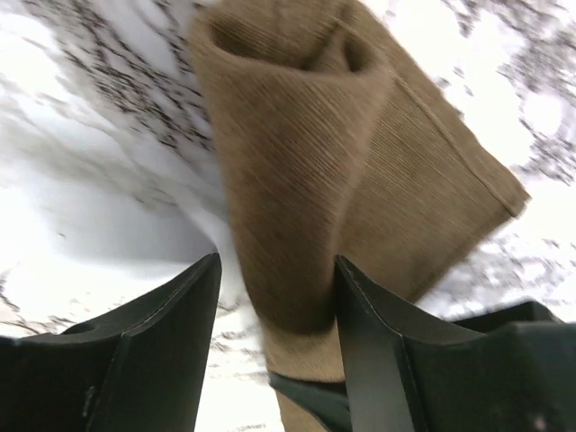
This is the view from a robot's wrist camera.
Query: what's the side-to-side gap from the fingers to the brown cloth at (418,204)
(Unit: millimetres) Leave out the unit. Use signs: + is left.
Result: -70
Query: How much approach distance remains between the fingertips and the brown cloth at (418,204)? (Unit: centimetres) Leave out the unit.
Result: 3.6
